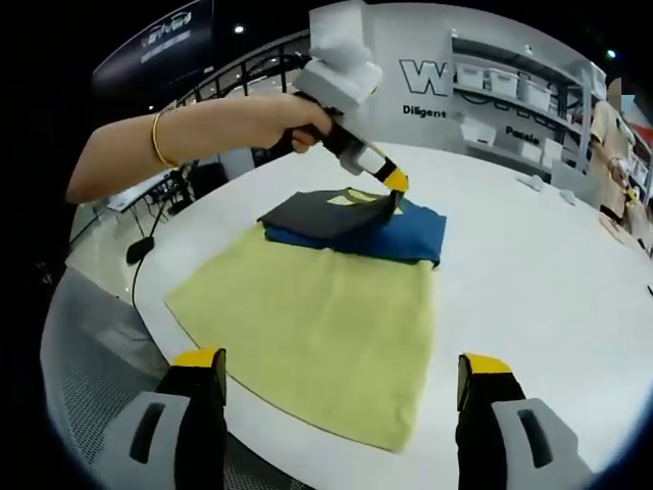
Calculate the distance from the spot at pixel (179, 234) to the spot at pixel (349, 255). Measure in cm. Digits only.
42.8

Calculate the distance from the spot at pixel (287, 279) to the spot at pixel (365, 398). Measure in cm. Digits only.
18.4

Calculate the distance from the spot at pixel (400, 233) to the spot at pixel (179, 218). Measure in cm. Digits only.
59.6

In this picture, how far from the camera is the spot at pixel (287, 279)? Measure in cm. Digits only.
28.6

